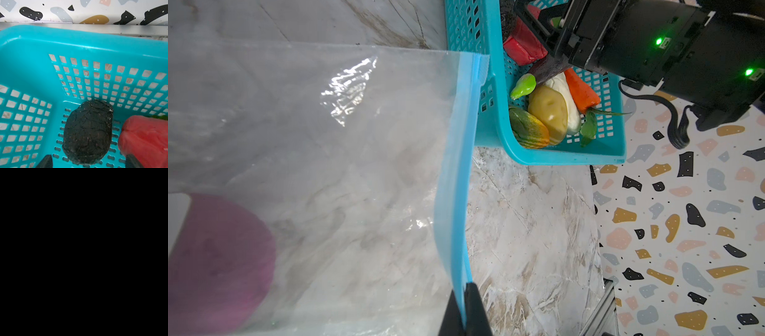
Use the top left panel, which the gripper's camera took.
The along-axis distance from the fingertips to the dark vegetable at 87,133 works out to 29 millimeters.
